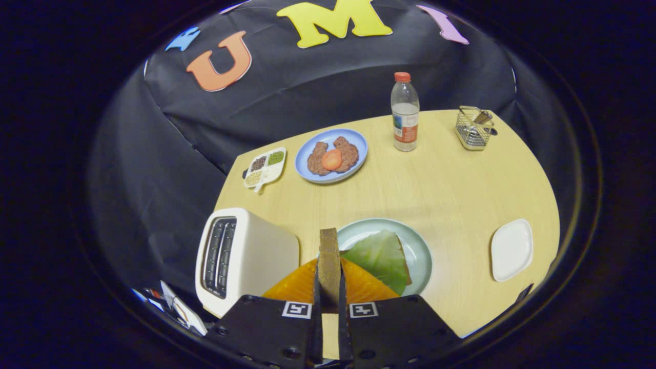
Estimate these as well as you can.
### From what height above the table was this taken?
30.9cm

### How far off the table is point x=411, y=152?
0.0cm

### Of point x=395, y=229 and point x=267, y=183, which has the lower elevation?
point x=267, y=183

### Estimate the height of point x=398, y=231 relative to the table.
2.0cm

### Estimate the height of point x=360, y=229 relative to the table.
1.8cm

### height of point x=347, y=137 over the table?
2.1cm

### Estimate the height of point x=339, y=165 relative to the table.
2.1cm

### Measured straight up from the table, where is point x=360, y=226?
2.2cm

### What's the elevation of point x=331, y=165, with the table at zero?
2.3cm

